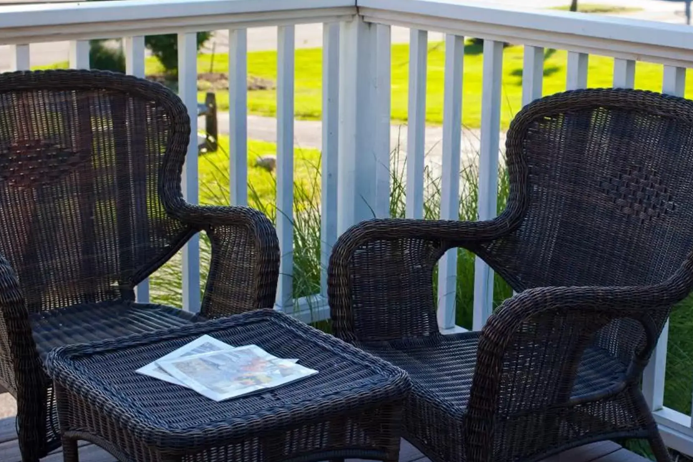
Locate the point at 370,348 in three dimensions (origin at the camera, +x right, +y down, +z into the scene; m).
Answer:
(0.05, 0.25, 2.54)

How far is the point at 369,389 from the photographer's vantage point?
195cm

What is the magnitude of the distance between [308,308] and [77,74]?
1.21 meters

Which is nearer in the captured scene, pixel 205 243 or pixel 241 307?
pixel 241 307

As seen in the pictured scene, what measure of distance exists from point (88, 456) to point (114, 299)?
0.38 m

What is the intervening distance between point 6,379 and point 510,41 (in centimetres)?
144

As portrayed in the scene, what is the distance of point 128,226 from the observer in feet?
9.38

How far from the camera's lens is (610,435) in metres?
2.35

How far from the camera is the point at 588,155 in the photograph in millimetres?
2599

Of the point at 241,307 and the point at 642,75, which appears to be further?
the point at 642,75

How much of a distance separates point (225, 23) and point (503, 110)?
1022 centimetres

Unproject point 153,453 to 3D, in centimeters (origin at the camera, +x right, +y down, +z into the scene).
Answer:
(-30, 35, 187)

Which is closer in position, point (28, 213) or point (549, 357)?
point (549, 357)

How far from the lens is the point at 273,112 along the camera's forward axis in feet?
45.8

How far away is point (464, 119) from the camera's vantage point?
46.1 feet

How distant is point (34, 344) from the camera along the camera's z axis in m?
2.34

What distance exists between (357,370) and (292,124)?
150 centimetres

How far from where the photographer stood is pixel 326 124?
3.57 metres

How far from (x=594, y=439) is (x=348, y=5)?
1562mm

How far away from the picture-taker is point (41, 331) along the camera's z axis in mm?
2636

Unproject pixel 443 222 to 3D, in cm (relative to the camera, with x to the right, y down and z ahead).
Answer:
(22, -2, 262)

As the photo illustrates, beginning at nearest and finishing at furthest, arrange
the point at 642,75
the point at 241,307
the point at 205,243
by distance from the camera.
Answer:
the point at 241,307, the point at 205,243, the point at 642,75

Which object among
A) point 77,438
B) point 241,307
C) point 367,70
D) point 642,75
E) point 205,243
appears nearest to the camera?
point 77,438
